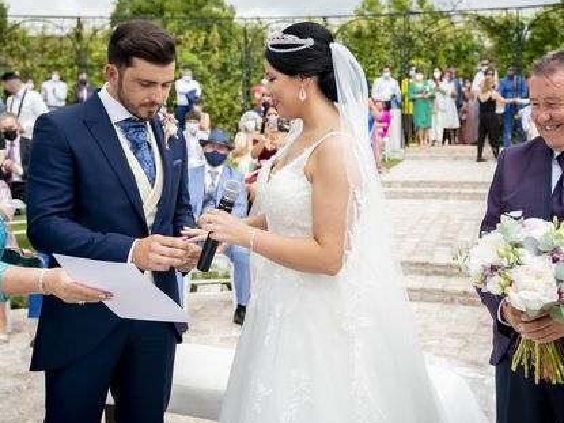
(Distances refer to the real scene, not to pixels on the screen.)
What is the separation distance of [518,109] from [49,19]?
1295cm

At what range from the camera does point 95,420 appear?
2.57 meters

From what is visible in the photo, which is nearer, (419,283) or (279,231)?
(279,231)

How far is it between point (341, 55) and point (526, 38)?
16258mm

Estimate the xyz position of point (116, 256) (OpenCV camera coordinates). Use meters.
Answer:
(-0.62, 0.17, 2.39)

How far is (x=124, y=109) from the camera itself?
2601mm

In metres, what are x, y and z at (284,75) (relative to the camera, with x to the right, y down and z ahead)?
(0.01, -0.57, 2.59)

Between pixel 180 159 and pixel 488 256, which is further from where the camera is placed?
pixel 180 159

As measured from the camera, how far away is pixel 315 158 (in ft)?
8.25

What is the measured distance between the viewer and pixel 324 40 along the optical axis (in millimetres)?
2606

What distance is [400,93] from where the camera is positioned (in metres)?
17.2

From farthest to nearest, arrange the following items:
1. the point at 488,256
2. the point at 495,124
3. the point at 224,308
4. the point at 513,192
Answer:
the point at 495,124 > the point at 224,308 > the point at 513,192 > the point at 488,256

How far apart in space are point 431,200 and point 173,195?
33.3 ft

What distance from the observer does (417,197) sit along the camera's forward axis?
12.6m

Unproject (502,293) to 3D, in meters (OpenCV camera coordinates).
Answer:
(0.73, 0.27, 2.08)

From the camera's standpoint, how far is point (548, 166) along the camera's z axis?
2.47m

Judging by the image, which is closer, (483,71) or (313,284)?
(313,284)

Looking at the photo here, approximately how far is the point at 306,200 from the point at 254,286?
541 millimetres

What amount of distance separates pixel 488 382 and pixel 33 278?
3351mm

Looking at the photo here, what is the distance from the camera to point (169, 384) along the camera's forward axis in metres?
2.88

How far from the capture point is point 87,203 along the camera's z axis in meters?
2.52

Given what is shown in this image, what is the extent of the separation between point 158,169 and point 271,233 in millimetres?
572

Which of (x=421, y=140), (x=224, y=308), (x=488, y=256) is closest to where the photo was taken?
(x=488, y=256)
